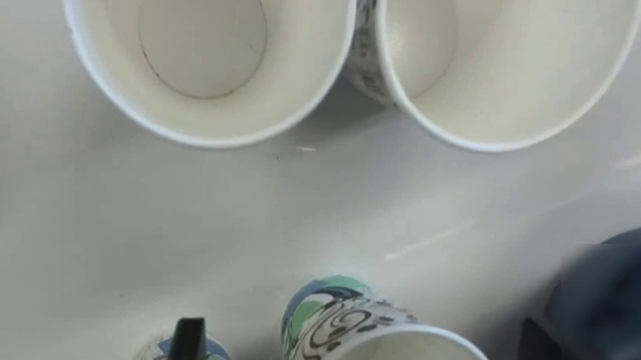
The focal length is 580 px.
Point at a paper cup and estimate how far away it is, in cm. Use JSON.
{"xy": [211, 48], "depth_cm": 28.3}
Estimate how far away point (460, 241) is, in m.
0.333
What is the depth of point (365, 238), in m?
0.326
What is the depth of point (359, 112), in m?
0.303
